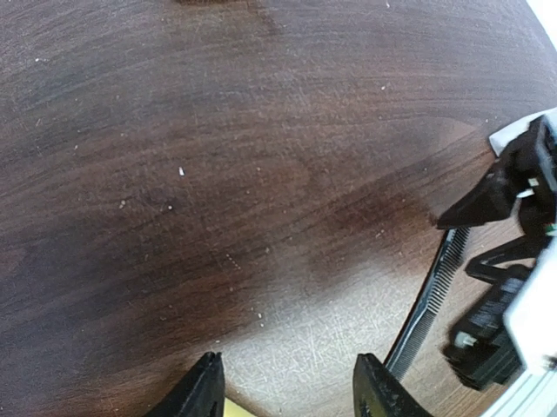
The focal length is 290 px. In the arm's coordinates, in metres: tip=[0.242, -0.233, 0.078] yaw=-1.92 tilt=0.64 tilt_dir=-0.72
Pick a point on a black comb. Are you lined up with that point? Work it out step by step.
Black comb: at (426, 307)
Spot straight below the gripper: (257, 328)
Gap right in the image ≈ 0.123 m
Gap up in the image ≈ 0.003 m
Image right, in the arm's axes = (cos(yaw), sin(yaw)) = (cos(-1.92), sin(-1.92)) = (-0.342, -0.940)
Image up, in the arm's axes = (-sin(yaw), cos(yaw)) = (0.940, -0.342)
Move = gap right × image right + gap up × image up = 0.123 × (-0.342, -0.940) + 0.003 × (0.940, -0.342) = (-0.039, -0.117) m
New position = tip + move = (0.242, -0.233) + (-0.039, -0.117) = (0.203, -0.350) m
Distance to move = √((-0.039)² + (-0.117)²) = 0.123 m
Lined up (within 0.02 m)? 0.123 ≥ 0.02, so no
